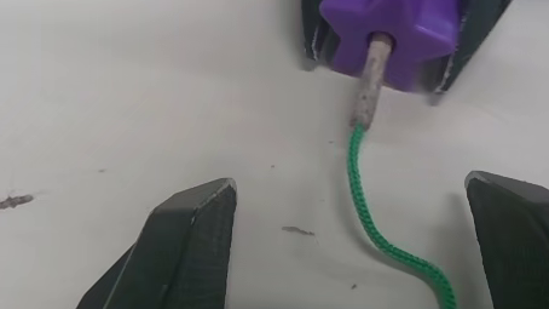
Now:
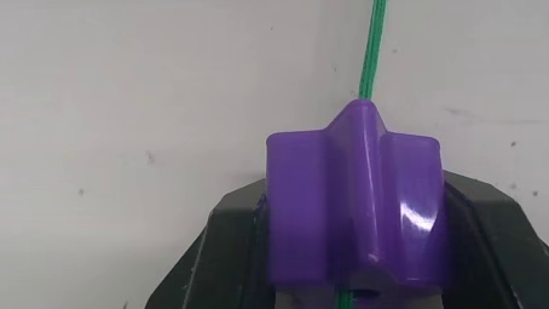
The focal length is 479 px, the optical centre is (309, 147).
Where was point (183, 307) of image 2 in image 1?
on the gripper
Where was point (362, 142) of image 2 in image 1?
moved
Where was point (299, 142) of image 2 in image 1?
moved
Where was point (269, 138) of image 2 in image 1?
moved
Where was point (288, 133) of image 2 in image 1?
moved
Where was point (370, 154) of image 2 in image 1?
moved
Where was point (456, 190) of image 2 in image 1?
on the gripper
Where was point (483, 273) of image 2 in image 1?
on the gripper
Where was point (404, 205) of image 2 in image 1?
moved
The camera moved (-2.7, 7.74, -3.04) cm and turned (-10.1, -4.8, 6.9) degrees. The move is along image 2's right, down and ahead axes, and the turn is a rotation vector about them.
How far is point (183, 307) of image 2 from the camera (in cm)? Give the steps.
Match in image 1: it moves with the camera, so can't triangulate
Depth ~ 6.2 cm
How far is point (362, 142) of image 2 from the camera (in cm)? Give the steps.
Match in image 1: it moved, so can't triangulate
Depth ~ 7.8 cm
